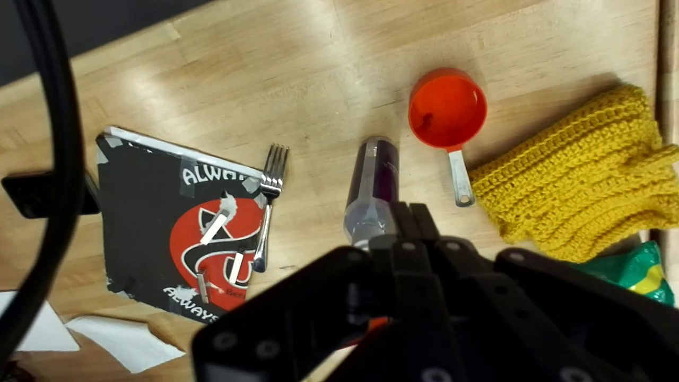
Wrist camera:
**Question:** Tell me how wide the black-and-red folder is.
A. 0.22 m B. 0.13 m
**Answer:** A

**Question:** distance camera the yellow knitted cloth
A. 0.72 m B. 0.10 m C. 0.19 m D. 0.37 m
**Answer:** D

**Question:** What is the distance between the camera and the black-and-red folder?
A. 0.25 m B. 0.53 m
**Answer:** B

**Question:** which of the red measuring cup and the fork does the camera see from farther away
A. the red measuring cup B. the fork
**Answer:** B

